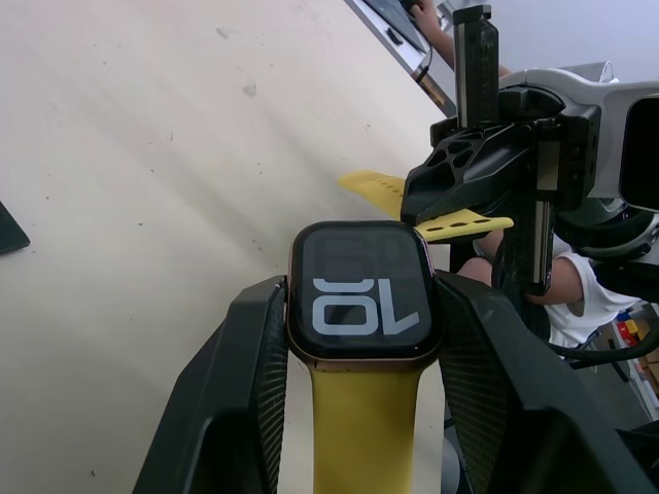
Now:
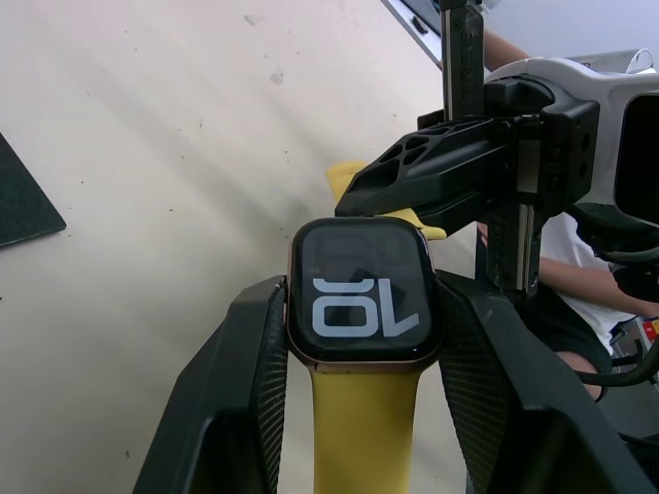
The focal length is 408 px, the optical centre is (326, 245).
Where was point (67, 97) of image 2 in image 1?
[32, 111]
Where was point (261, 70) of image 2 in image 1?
[234, 82]
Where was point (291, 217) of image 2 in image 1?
[266, 228]
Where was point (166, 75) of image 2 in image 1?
[136, 88]
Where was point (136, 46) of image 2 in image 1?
[105, 60]
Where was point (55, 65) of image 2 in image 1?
[19, 79]
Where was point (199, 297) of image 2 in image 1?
[170, 312]
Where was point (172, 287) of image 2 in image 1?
[142, 302]
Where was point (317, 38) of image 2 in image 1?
[291, 50]
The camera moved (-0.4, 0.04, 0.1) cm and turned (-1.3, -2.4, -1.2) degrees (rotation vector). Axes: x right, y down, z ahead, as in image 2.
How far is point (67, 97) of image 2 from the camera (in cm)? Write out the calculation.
Same point in image 1: (32, 111)
Lens distortion: small
Without the rotation = (32, 111) rotated by (1.3, 2.4, 1.2) degrees = (58, 99)
Parallax in x = 58 − 67 = -9 px, too small to triangulate
Depth ≈ 15.7 cm
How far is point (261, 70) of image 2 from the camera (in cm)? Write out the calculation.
Same point in image 1: (234, 82)
Lens distortion: small
Without the rotation = (234, 82) rotated by (1.3, 2.4, 1.2) degrees = (255, 71)
Parallax in x = 255 − 261 = -6 px, too small to triangulate
Depth ≈ 26.3 cm
